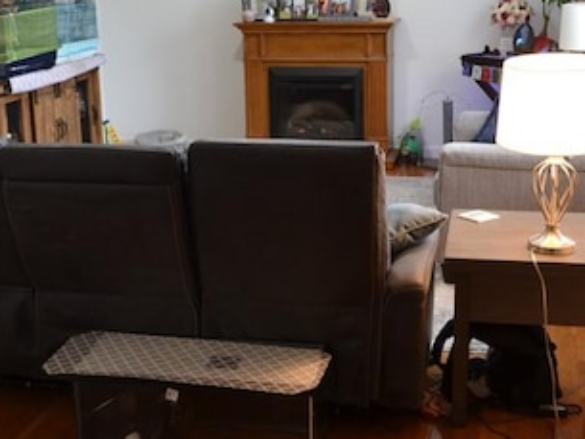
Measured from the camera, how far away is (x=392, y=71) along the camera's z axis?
23.7 feet

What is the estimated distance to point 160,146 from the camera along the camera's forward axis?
3.08m

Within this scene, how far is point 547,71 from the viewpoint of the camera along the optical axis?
307 centimetres

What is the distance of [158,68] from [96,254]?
4.73 meters

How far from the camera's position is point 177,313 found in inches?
128

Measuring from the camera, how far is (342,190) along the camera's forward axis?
2.93m

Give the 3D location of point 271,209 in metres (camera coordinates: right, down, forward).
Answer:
(-0.06, -0.03, 3.01)

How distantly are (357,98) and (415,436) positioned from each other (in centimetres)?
416

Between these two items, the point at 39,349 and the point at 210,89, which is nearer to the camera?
the point at 39,349

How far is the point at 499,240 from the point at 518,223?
23 cm

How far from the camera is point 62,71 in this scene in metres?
6.40

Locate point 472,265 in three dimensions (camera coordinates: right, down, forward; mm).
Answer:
(547, 139, 3120)

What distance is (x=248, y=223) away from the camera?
3.05 metres

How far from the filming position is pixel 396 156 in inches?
288

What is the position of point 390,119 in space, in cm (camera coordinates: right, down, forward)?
(70, -71, 725)

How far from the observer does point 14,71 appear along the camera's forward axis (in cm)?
575

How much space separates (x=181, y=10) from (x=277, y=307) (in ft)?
15.9

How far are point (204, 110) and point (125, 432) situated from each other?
4.78m

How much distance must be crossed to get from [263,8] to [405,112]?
127 centimetres

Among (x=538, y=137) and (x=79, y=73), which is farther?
(x=79, y=73)

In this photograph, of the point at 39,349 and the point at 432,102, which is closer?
the point at 39,349
